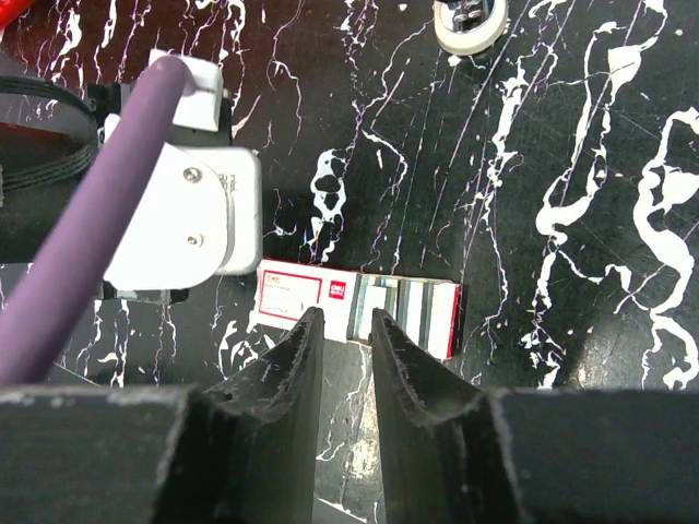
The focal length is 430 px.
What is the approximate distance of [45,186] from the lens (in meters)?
0.162

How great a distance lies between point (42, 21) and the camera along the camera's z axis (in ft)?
1.339

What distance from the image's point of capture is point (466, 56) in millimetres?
226

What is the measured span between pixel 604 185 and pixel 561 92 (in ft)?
0.164

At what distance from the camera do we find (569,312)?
19.7cm

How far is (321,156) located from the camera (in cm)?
26.1

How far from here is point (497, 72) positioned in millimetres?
219

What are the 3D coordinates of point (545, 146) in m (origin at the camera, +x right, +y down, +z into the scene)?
(0.093, -0.058, 0.206)

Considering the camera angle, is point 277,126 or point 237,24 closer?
point 277,126

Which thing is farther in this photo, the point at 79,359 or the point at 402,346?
the point at 79,359

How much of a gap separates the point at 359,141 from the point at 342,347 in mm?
121

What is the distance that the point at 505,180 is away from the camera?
0.701 ft

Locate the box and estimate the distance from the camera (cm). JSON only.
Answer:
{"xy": [421, 317], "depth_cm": 21.9}

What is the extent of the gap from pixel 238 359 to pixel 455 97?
0.205 m

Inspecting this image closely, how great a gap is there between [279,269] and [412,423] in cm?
19.5

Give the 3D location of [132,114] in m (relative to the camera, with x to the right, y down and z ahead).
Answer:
(-0.042, -0.029, 0.080)

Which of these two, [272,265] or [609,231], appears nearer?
[609,231]

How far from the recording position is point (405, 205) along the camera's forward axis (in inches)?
9.28
